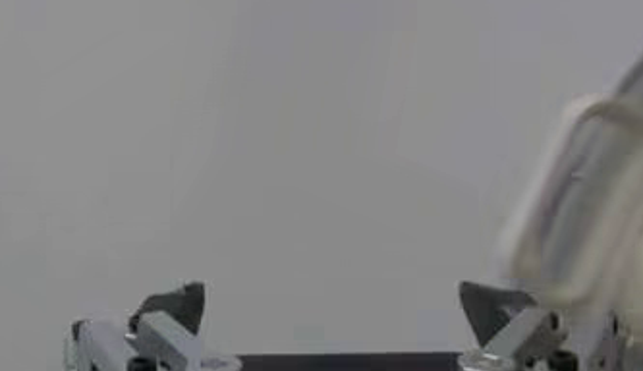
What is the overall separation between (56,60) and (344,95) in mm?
266

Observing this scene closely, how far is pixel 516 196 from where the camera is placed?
1.956 feet

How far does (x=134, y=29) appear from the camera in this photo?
57.2 cm

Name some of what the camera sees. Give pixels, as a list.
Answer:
- handle [603,192]

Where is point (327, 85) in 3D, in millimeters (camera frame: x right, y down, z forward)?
(5, -92, 585)

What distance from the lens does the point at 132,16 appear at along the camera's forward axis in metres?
0.57

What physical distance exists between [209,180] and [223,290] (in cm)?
10.1

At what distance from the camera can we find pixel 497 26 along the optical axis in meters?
0.59

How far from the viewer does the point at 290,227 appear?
1.919ft

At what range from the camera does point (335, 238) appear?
1.932ft

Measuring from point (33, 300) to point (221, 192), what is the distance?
0.642 feet

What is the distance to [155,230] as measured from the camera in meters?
0.58

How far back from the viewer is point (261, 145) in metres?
0.58

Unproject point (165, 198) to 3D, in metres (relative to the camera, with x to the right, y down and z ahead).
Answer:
(-0.143, 0.011, 0.576)

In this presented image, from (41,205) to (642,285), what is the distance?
1.583ft
